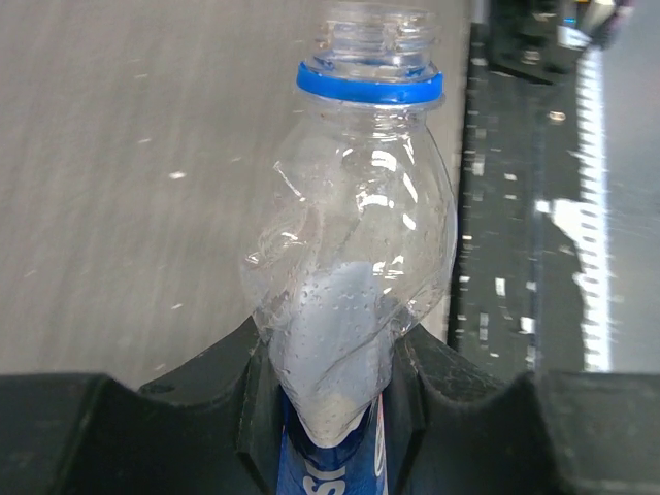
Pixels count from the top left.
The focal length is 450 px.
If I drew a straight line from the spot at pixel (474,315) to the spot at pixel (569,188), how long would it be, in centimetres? 14.2 centimeters
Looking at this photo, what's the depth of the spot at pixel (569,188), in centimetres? 35.6 centimeters
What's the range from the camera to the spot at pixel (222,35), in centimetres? 30.7 centimeters
